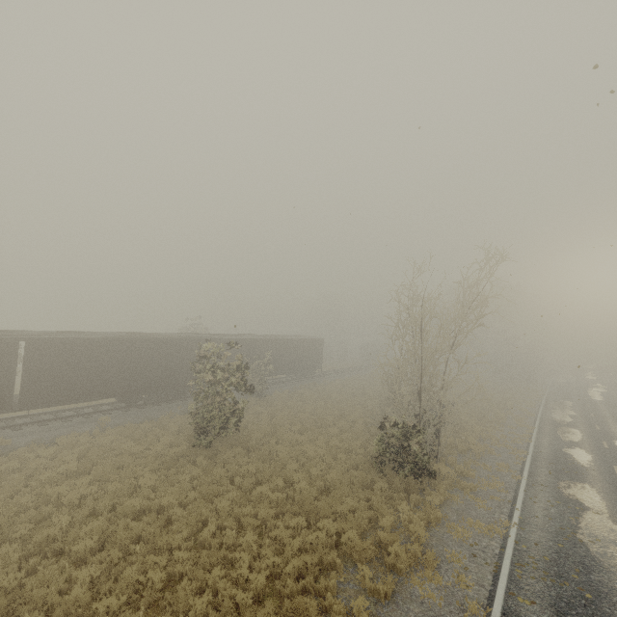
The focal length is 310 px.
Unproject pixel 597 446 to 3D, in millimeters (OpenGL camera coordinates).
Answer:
(18046, -8646, -19281)

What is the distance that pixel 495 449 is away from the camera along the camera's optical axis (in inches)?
730

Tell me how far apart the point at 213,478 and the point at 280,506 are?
10.5 ft

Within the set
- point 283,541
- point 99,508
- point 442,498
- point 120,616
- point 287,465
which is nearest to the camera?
point 120,616

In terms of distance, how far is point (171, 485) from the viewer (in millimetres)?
12484

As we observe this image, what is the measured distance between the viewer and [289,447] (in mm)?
16734

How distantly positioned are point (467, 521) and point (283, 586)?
23.7ft

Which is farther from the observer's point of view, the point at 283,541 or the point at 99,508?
the point at 99,508

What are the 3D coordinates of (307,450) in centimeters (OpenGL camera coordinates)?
(-8, -743, -1611)

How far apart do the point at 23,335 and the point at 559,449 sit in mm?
30636

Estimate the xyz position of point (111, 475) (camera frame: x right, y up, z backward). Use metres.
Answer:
(-8.08, -6.85, -12.64)

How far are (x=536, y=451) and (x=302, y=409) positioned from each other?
1515 cm

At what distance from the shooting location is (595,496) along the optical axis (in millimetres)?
13125

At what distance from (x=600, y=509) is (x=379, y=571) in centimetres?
1004

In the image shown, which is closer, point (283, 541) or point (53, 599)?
point (53, 599)

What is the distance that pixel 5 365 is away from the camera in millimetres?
14984

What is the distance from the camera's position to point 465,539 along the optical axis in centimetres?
1027

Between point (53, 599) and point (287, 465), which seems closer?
point (53, 599)

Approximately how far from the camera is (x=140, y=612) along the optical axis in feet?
22.4

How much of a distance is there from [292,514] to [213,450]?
19.5 feet

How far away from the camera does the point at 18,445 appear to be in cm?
1474

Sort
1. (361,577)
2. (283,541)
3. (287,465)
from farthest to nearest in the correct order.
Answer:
(287,465), (283,541), (361,577)
